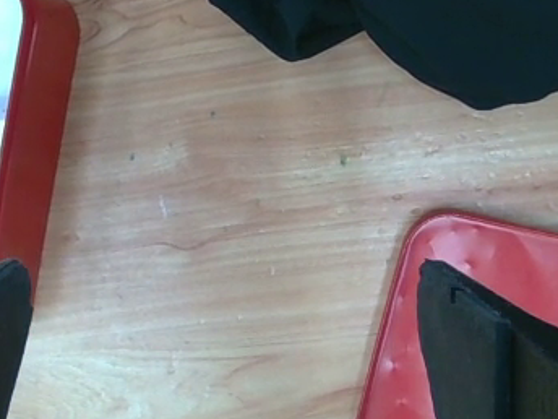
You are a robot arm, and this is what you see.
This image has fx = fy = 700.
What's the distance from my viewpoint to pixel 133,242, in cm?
Roughly 34.9 cm.
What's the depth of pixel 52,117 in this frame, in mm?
Maybe 324 mm.
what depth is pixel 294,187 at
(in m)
Somewhere near 0.341 m.
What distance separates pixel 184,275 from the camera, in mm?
About 350 mm.
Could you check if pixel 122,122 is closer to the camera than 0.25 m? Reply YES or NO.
NO
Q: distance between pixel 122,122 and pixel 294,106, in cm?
I'd say 8.5 cm.
